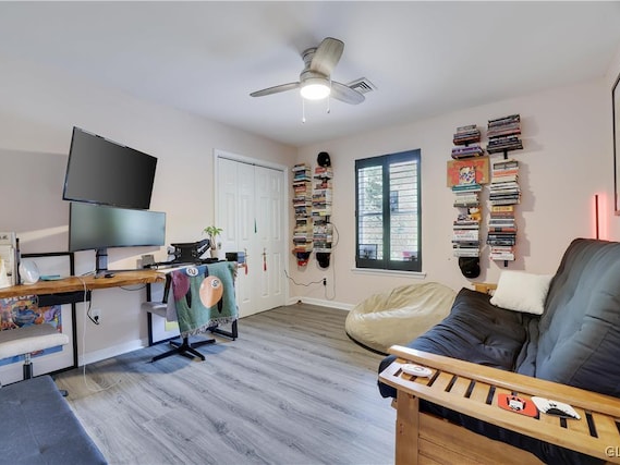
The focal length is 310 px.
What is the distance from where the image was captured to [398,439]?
3.79 ft

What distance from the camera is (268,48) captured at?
2.21 metres

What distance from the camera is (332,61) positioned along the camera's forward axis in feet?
7.05

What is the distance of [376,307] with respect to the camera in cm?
351

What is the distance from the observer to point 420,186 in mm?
3845

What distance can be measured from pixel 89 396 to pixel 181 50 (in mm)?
2546

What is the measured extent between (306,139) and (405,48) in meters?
2.36

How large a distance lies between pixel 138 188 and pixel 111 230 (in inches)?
18.1

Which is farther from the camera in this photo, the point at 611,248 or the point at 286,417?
the point at 286,417

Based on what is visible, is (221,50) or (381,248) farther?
(381,248)

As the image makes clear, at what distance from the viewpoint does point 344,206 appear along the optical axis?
446cm

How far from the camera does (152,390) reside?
2159 millimetres

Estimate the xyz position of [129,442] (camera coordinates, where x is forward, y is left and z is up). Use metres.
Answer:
(1.62, 0.98, -1.14)

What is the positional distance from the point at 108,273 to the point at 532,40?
144 inches

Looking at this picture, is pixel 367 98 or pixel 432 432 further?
pixel 367 98

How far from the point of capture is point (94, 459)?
838 millimetres

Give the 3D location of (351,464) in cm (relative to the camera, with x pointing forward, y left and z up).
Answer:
(150, -20, -112)

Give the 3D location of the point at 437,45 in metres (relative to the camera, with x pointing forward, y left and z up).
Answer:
(2.26, -0.91, 1.35)

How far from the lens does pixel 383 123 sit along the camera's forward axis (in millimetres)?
3919

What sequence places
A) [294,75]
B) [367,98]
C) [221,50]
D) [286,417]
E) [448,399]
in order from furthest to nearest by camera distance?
[367,98], [294,75], [221,50], [286,417], [448,399]

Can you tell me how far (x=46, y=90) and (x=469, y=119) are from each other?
4029 mm

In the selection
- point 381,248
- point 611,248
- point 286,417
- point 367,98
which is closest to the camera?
point 611,248

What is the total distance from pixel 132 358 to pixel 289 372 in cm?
146
